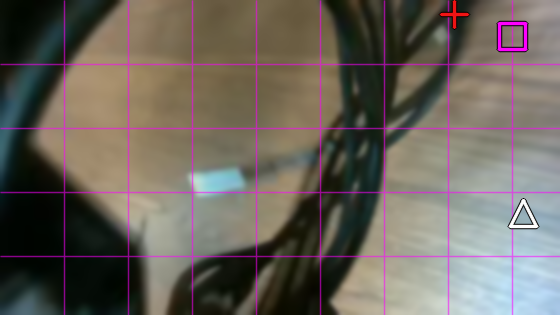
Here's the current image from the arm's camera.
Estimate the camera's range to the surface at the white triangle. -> 213 millimeters
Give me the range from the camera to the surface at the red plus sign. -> 210 millimeters
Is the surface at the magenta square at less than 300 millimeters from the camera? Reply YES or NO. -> YES
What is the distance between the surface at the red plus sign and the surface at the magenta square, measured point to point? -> 30 millimeters
